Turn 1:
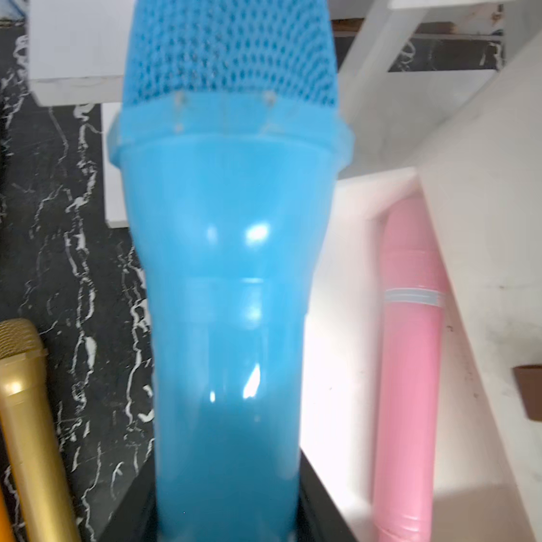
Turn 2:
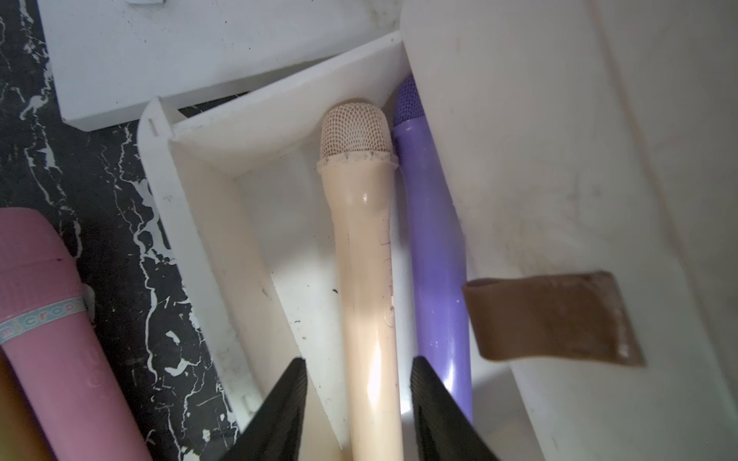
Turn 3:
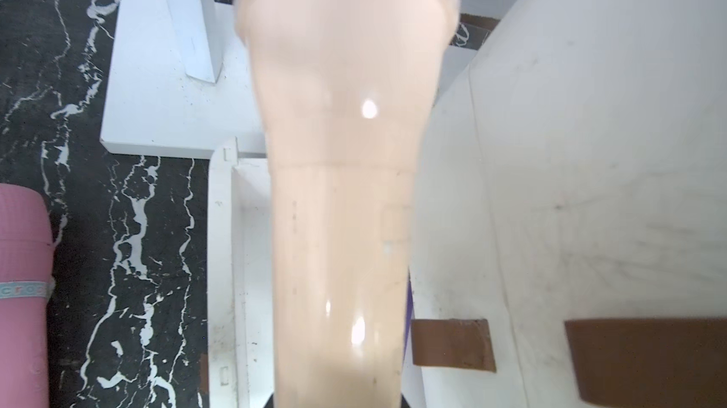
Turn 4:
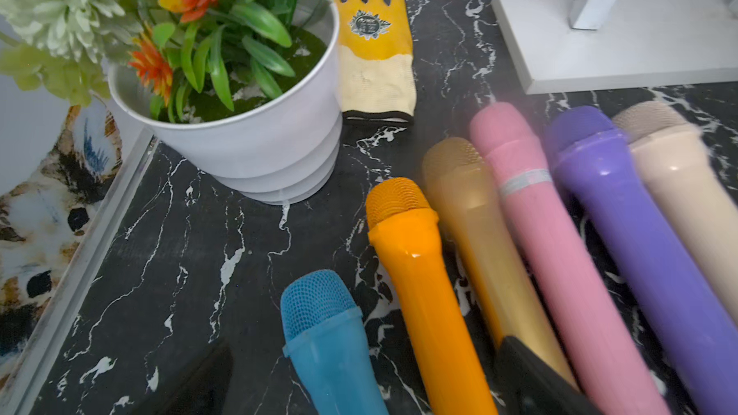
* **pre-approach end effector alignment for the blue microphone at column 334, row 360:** Left by 2 centimeters; down by 5 centimeters.
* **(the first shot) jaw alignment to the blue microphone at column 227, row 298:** Left by 0 centimeters; up by 6 centimeters.
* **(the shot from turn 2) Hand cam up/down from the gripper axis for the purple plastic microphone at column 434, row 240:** Up.
